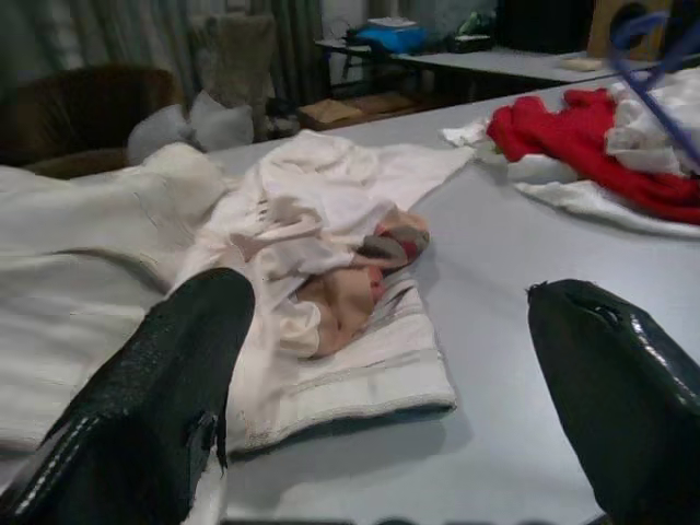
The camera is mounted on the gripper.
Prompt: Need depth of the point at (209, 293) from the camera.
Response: 8.4cm

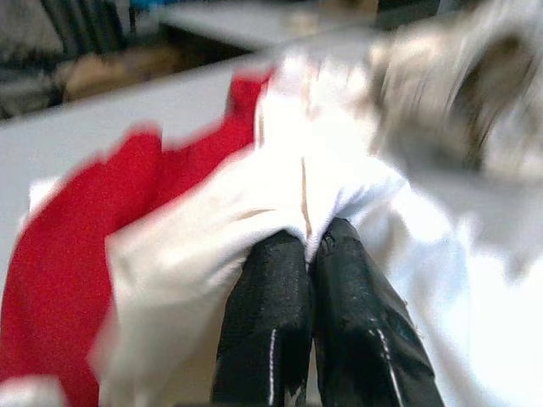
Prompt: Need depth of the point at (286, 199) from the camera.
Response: 8.6cm

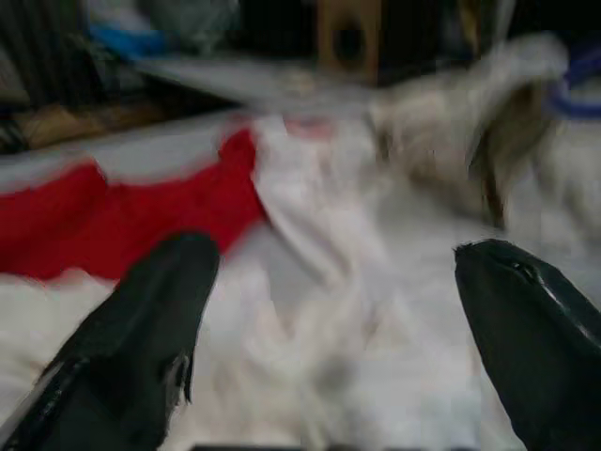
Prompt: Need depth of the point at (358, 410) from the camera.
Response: 13.9cm

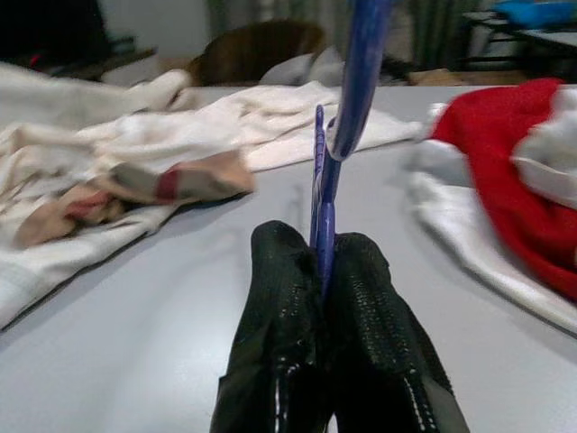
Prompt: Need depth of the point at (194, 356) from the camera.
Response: 20.2cm

